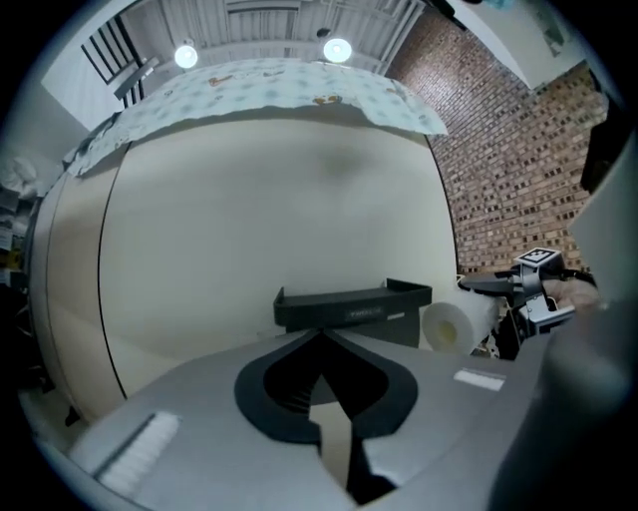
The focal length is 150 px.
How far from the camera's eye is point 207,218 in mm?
216

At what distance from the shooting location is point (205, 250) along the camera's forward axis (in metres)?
0.209

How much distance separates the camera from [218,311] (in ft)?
0.661

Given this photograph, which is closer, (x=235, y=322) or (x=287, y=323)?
(x=287, y=323)

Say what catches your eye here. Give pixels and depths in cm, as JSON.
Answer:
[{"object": "plain cream wall panel", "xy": [259, 220], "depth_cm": 23.0}, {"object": "matte black plastic wall holder", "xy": [351, 303], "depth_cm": 13.3}]

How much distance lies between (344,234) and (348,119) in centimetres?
30.0

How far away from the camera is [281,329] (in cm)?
21.4

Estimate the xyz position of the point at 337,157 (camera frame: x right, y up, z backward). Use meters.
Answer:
(0.037, 0.192, -0.269)

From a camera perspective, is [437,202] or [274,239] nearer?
[274,239]

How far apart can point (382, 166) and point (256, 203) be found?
26.7cm

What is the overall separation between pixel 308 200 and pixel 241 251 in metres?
0.137

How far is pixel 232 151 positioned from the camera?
23.7cm

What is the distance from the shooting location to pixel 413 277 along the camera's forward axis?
0.261 meters

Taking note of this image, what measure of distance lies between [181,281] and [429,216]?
0.501m

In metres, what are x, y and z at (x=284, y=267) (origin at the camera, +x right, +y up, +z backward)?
(-0.052, -0.022, -0.226)

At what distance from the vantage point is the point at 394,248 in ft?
0.857

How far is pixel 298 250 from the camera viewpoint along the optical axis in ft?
0.765

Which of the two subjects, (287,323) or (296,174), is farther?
(296,174)
